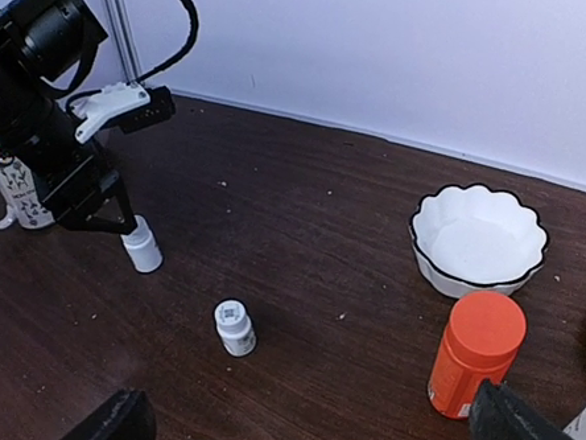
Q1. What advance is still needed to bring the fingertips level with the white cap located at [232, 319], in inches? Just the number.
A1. 8.3

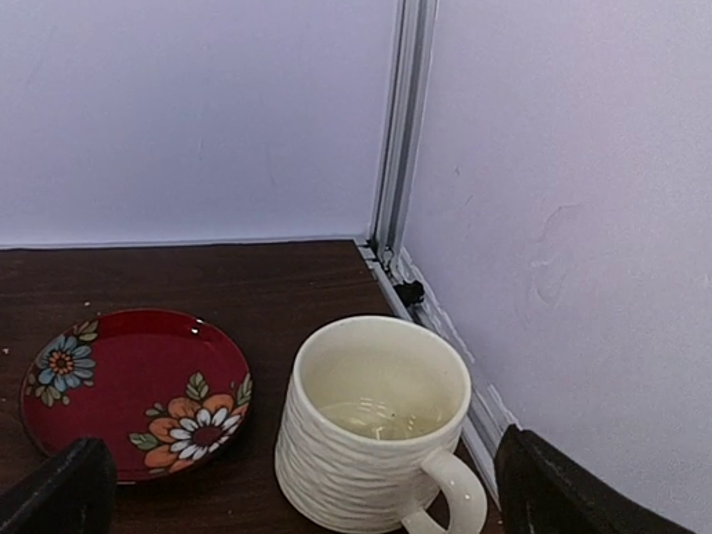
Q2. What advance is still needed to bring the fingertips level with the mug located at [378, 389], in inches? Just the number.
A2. 5.5

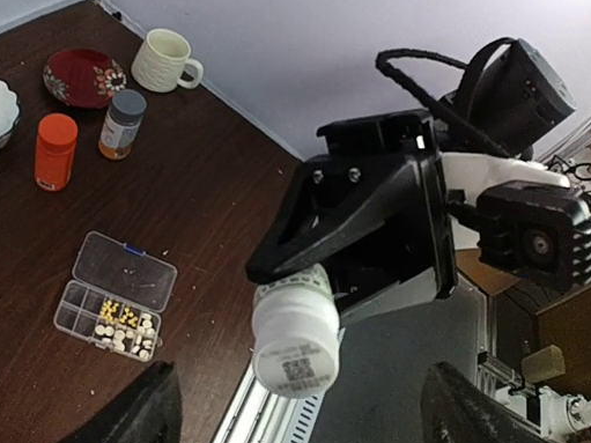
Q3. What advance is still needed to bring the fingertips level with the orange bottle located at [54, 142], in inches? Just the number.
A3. 12.7

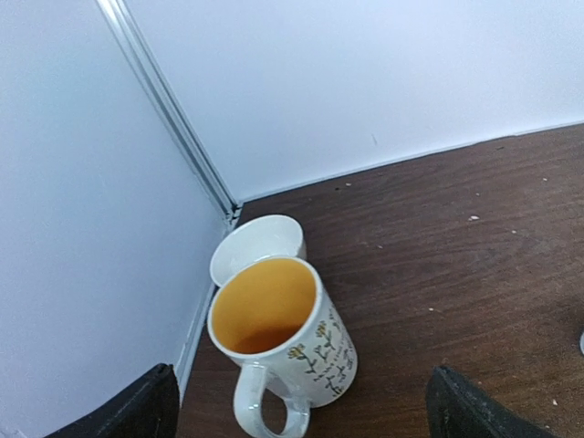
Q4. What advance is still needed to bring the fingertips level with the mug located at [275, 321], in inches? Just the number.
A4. 5.2

